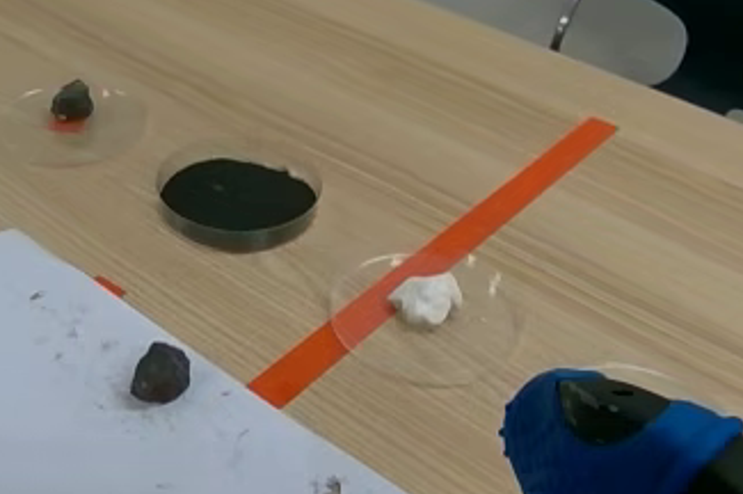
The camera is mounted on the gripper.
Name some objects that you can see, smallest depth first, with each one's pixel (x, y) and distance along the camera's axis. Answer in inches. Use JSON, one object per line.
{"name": "dark rock", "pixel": [161, 376], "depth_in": 14.9}
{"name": "orange tape strip", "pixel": [289, 376], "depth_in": 15.8}
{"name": "white chunk", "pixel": [428, 303], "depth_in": 16.6}
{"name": "petri dish", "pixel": [481, 335], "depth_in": 16.7}
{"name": "petri dish", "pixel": [222, 193], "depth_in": 19.3}
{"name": "black powder", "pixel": [232, 195], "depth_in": 19.3}
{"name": "dark rock", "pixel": [74, 104], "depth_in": 21.0}

